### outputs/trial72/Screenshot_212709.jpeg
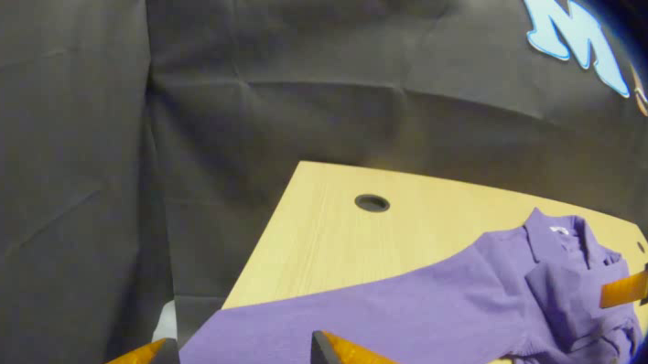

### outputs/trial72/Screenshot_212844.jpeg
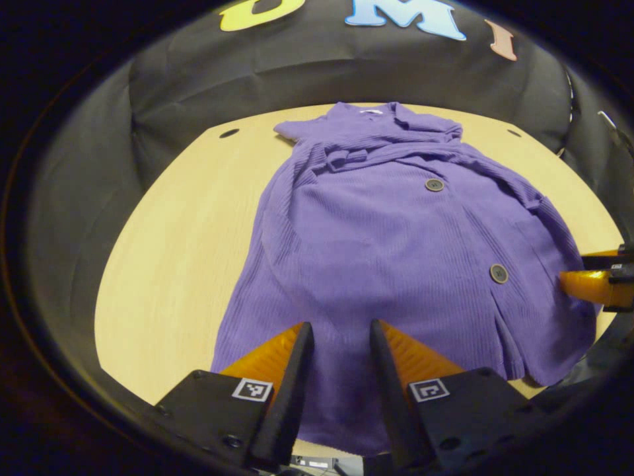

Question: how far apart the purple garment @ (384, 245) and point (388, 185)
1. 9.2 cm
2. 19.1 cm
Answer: 1.

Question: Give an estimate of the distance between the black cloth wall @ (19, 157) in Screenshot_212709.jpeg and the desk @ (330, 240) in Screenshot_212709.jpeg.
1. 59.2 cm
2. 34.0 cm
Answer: 1.

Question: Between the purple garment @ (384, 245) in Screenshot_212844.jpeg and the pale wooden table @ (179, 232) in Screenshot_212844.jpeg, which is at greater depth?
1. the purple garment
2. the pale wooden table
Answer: 2.

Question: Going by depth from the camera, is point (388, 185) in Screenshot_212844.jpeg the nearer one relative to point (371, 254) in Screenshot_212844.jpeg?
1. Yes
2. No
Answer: 2.

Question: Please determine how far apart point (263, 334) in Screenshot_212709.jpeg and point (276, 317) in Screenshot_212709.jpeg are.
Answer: 2.4 cm

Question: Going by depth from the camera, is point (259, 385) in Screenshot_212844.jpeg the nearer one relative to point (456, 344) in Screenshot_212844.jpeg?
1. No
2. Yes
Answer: 2.

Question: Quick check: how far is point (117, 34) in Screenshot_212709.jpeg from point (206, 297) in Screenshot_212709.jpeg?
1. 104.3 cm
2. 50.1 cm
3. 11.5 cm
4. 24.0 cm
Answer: 1.

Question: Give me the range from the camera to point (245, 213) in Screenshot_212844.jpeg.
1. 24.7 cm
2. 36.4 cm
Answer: 1.

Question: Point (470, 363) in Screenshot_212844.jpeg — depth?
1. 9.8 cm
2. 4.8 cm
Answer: 1.

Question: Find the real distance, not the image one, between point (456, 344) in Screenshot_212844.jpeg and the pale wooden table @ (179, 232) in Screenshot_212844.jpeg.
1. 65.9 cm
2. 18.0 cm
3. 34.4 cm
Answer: 3.

